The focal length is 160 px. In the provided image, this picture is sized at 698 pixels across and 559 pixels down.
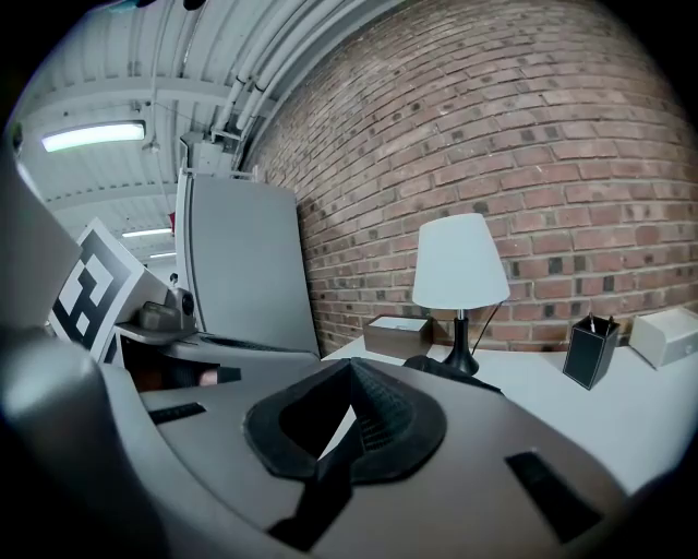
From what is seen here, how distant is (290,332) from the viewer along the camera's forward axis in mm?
755

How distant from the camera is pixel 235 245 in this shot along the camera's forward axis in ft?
1.914

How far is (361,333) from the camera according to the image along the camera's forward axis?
72.7 centimetres

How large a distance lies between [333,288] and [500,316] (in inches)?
26.67

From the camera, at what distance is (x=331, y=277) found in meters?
0.808

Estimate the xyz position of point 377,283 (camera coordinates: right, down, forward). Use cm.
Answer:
(10.4, 2.3, 63.1)

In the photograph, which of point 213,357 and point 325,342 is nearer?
point 213,357

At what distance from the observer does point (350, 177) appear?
637 mm

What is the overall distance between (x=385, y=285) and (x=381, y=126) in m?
0.625

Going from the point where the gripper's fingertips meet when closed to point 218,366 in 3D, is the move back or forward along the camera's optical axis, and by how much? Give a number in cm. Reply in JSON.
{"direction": "back", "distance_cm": 4.1}

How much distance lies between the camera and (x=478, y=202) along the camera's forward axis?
0.366m

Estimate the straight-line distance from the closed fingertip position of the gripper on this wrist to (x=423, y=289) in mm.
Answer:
269

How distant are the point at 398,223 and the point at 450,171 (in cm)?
23.2

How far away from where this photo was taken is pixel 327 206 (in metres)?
0.755

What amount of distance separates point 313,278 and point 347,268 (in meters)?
0.272

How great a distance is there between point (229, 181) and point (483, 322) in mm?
1067

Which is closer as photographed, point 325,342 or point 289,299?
point 289,299

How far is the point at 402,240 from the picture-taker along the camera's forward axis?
1.765 ft

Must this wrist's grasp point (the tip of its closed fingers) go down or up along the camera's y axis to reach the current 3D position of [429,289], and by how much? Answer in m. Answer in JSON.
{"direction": "up", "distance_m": 0.028}

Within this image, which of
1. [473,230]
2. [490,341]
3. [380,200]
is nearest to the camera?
[473,230]

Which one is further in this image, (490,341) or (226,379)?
(490,341)

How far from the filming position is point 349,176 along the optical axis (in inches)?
25.21

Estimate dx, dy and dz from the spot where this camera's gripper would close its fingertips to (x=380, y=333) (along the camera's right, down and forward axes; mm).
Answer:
(98, 123, 390)

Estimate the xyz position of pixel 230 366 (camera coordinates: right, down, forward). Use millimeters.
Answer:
(-63, 47, 69)

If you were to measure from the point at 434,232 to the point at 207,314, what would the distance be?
2.484 ft

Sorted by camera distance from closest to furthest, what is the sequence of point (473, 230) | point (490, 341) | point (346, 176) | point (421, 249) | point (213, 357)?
point (213, 357)
point (473, 230)
point (421, 249)
point (490, 341)
point (346, 176)

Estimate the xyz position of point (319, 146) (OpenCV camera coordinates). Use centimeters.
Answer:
(-17.1, -69.4, 73.5)
